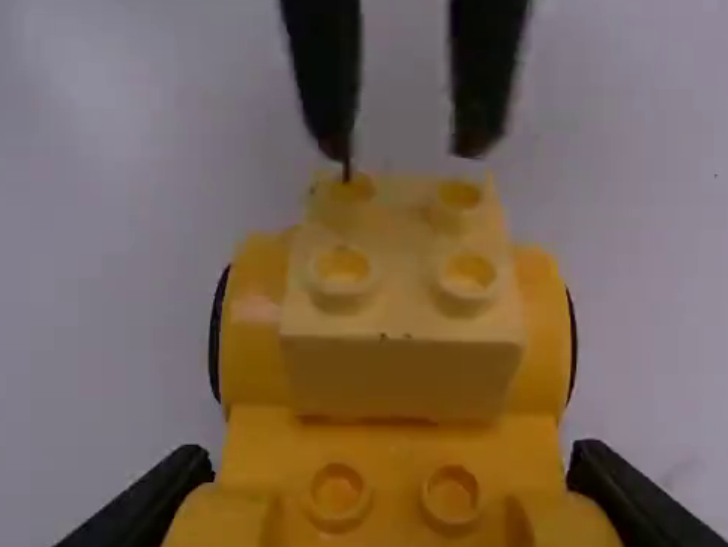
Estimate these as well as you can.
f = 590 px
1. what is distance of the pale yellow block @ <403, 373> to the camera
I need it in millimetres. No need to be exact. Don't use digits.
Eighty-two millimetres.
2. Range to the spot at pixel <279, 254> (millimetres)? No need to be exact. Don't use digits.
Ninety-eight millimetres.
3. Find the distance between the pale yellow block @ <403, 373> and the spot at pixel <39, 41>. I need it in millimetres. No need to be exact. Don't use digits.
Two hundred one millimetres.
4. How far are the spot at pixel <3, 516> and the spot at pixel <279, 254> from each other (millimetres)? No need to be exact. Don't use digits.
Sixty-six millimetres.
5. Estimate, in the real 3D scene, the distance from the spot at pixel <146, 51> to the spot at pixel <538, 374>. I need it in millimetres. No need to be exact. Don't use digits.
One hundred eighty-one millimetres.
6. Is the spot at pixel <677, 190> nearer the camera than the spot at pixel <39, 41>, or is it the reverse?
The spot at pixel <677, 190>.
